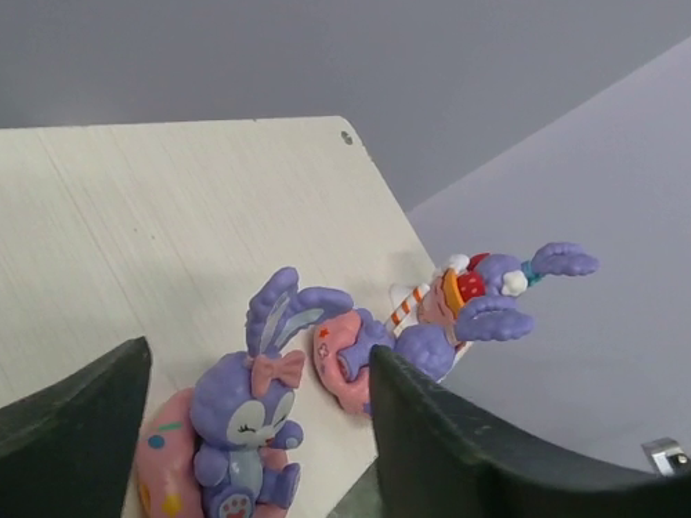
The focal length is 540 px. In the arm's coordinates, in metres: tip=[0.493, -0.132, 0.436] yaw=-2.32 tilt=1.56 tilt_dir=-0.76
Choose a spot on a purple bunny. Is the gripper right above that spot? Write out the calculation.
Purple bunny: pixel (242, 399)
Where the gripper would land: (193, 394)
Error right in the image ≈ 0.011 m
Error up in the image ≈ -0.002 m
Image right, in the arm's axes = (cos(yaw), sin(yaw)) = (cos(-2.32), sin(-2.32)) = (-0.681, -0.732)
Image up, in the arm's axes = (-sin(yaw), cos(yaw)) = (0.732, -0.681)
Move = error right × image right + error up × image up = 0.011 × (-0.681, -0.732) + (-0.002) × (0.732, -0.681) = (-0.009, -0.007) m
Target = tip + move = (0.493, -0.132) + (-0.009, -0.007) = (0.484, -0.139) m
Length of the move = √((-0.009)² + (-0.007)²) = 0.011 m
Lined up (within 0.02 m)? 0.011 < 0.02, so yes
